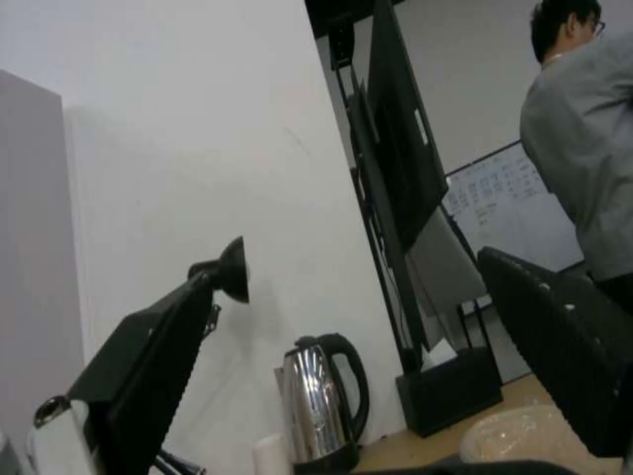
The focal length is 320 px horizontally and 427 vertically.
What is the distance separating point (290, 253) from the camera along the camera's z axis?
35.10 inches

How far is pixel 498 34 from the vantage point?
308.8 cm

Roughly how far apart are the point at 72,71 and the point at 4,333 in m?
0.675

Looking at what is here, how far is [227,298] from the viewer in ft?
2.896

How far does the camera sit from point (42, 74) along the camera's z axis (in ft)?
3.431

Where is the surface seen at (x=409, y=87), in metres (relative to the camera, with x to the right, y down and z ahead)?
(0.258, -0.329, 0.891)

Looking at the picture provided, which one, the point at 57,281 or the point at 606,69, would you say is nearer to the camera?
the point at 57,281

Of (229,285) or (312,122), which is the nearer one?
(229,285)

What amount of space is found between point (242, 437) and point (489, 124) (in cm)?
306.7

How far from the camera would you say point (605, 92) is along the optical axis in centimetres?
104.4

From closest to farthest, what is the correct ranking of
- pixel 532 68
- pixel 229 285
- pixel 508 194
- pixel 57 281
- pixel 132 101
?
pixel 229 285
pixel 57 281
pixel 132 101
pixel 508 194
pixel 532 68

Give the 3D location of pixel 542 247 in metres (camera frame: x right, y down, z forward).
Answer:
(1.804, 0.019, 2.536)

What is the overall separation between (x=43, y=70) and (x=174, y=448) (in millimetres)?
1022

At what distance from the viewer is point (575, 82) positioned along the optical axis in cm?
110.3

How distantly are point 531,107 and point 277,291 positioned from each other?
115.3cm

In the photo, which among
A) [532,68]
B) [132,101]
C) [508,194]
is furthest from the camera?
[532,68]

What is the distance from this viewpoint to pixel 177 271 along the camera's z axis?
0.908 metres

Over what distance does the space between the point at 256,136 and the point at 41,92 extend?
666 millimetres

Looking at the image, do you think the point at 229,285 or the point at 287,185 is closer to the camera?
the point at 229,285

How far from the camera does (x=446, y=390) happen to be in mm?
706

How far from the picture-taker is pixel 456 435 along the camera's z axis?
63.3 cm

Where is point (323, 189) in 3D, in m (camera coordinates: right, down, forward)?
(0.018, -0.115, 0.912)

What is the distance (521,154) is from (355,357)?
8.449 feet
